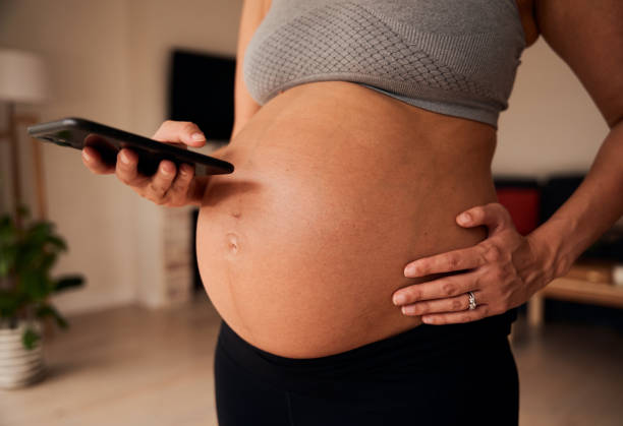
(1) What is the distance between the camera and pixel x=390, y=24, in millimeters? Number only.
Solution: 564
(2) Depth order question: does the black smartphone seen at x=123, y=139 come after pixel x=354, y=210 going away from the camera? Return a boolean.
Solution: False
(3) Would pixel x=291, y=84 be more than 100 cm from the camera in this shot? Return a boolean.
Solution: False
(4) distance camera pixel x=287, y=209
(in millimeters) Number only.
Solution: 541
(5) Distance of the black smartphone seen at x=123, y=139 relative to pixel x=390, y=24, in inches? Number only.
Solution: 9.7
